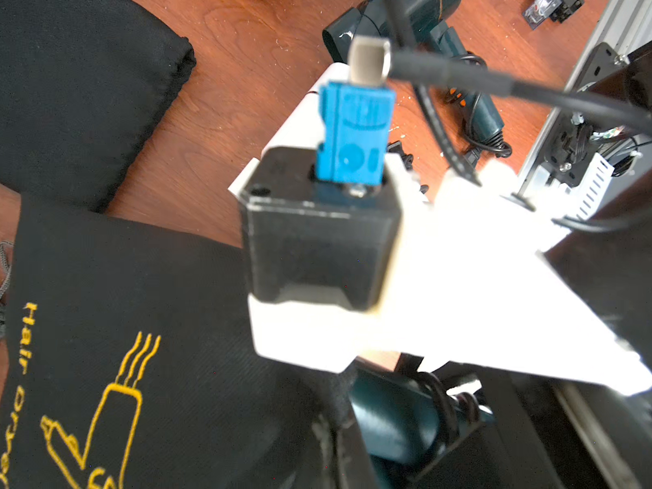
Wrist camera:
1. Is the gap between the camera and pixel <508, 137> smaller than 30 inches? Yes or no?
yes
2. Depth to pixel <104, 183>, please. Reply in plain English.
Pixel <104, 183> lies at roughly 10.5 inches from the camera.
3. I want to know how far pixel <236, 43> is from the camera. Reply in plain English.
Seen from the camera, pixel <236, 43> lies at a depth of 12.1 inches.
4. Find the distance between pixel <98, 93> and the camera. Reply in plain English.
The depth of pixel <98, 93> is 10.6 inches.
5. Say how far pixel <128, 51> is from pixel <104, 183>. Reply in plain English.
The 3D distance between pixel <128, 51> and pixel <104, 183> comes to 4.7 inches.
